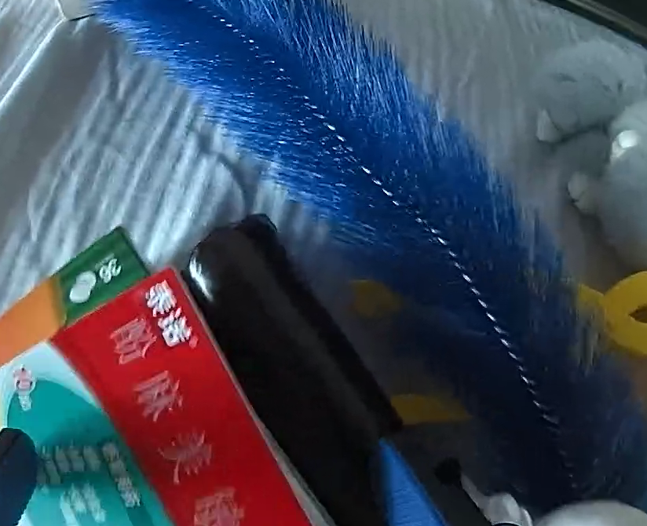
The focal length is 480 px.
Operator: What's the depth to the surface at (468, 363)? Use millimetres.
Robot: 149 mm.
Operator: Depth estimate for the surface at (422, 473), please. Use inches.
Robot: 3.7 in.
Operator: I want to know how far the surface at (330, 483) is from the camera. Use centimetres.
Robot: 12.1 cm.
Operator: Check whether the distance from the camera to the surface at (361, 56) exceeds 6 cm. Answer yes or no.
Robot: Yes.
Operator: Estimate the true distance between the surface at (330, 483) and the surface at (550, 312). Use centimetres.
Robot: 8.2 cm.
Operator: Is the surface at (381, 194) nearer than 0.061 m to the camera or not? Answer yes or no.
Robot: No.
